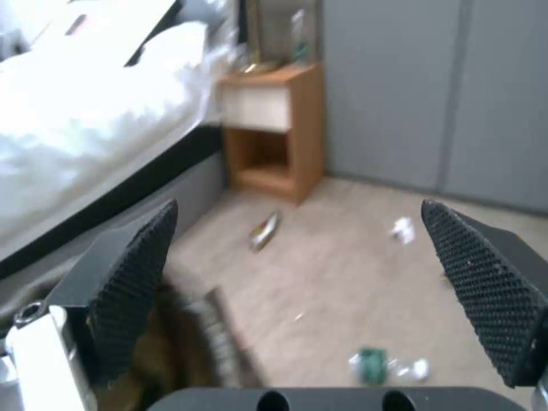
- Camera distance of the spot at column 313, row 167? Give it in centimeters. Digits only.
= 140.6
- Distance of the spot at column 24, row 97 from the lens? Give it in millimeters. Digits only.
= 753
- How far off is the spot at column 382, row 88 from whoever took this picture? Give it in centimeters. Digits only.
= 125.4
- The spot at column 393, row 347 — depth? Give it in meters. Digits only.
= 0.746
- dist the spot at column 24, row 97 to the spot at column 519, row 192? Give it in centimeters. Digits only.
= 171.5
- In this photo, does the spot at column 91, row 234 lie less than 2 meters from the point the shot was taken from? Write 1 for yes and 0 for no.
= 1
